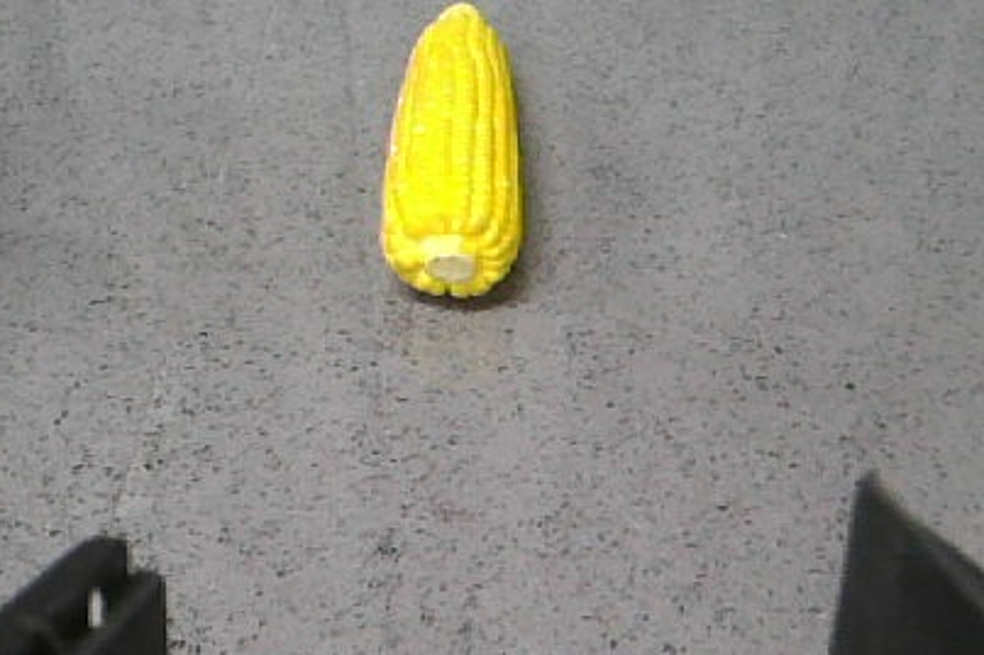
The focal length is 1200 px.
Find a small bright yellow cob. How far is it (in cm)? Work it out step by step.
Location: (455, 177)
Edge pixels: (389, 150), (516, 150)
Span in the image = 516 - 389 = 127 px
True span ≈ 4.8 cm
Depth = focal length · true span / span in the image = 1200 · 4.8 / 127 = 45.4 cm
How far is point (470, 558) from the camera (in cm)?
35.9
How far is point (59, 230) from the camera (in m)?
0.473
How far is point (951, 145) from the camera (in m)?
0.520
